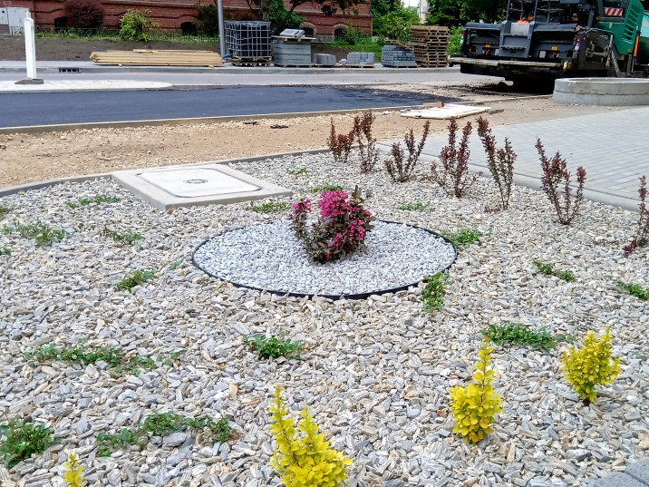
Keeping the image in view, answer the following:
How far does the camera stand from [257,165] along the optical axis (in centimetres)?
838

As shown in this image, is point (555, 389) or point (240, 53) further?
point (240, 53)

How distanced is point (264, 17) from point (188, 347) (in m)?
32.0

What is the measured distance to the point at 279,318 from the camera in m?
4.08

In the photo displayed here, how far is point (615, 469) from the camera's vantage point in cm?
269

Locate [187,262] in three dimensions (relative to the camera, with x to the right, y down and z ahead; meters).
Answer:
(-0.91, 0.13, 4.97)

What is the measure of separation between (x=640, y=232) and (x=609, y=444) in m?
2.90

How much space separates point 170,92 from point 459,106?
6852mm

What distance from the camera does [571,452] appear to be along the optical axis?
2.81 m

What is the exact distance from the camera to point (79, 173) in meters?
8.11

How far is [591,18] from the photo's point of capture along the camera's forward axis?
673 inches

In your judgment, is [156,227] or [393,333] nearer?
[393,333]

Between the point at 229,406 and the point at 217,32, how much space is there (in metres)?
34.8

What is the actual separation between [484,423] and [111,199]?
4744mm

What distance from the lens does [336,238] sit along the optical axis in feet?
15.8

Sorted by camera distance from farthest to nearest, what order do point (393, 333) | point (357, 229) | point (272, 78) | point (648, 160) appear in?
1. point (272, 78)
2. point (648, 160)
3. point (357, 229)
4. point (393, 333)

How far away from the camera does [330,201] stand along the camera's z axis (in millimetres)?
4880

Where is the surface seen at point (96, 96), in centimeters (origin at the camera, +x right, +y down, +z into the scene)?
(-477, -307, 1594)

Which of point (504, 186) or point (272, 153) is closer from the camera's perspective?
point (504, 186)

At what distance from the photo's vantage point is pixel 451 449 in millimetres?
2858

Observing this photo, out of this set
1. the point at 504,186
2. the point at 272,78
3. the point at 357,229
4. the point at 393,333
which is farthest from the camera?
the point at 272,78

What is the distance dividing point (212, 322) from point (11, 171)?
5.18 m

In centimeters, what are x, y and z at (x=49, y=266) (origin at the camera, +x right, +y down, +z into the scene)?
(-182, 16, 500)
